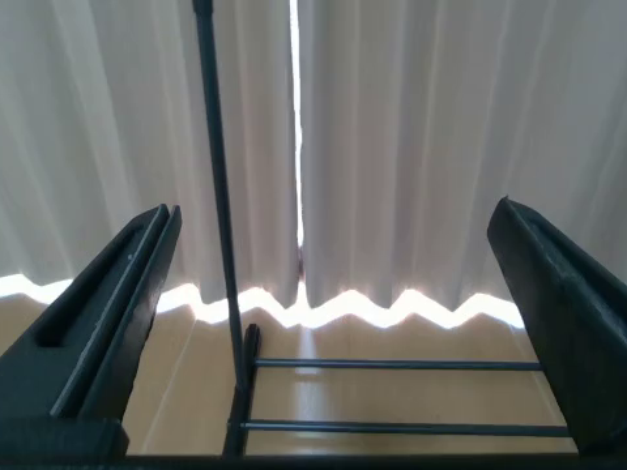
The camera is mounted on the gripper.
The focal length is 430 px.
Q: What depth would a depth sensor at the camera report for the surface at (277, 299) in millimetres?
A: ~1112 millimeters
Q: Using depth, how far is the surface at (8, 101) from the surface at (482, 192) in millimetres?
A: ~1060 millimeters
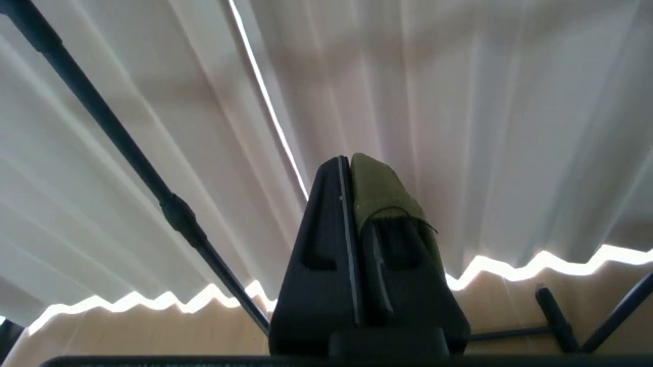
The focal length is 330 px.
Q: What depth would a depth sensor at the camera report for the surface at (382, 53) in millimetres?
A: ~560 millimeters
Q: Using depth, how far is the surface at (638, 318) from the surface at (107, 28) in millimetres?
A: ~1421 millimeters
